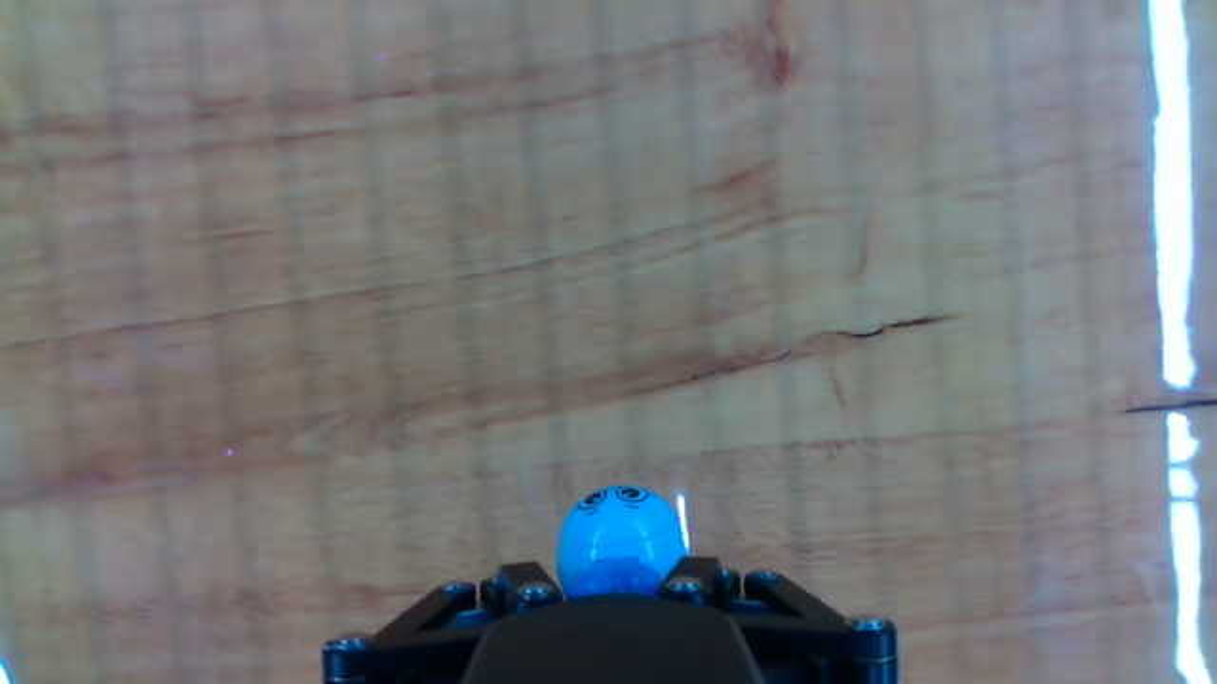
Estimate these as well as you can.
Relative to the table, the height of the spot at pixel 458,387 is 0 mm.
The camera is 437 mm above the table.
